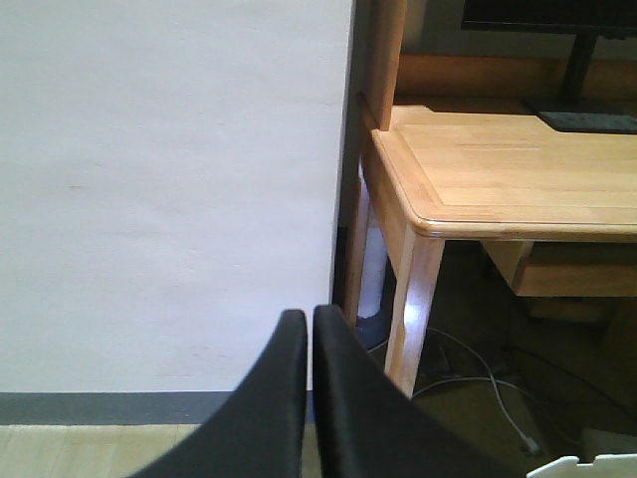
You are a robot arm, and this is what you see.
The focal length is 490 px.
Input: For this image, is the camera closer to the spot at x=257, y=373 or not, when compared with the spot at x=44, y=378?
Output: Yes.
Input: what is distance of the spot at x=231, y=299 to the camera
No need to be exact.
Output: 968mm.
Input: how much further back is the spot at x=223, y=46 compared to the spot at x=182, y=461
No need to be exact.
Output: 672mm.
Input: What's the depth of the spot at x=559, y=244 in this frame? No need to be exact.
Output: 619mm.
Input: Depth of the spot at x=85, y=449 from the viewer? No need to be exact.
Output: 1039mm.
